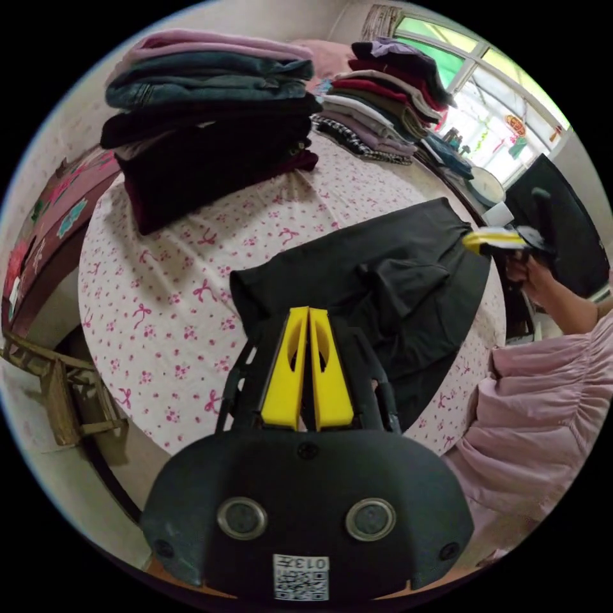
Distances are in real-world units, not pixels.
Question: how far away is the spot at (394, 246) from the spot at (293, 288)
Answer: 9.2 inches

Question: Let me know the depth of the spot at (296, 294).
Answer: 9.4 inches

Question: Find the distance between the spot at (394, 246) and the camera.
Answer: 12.8 inches

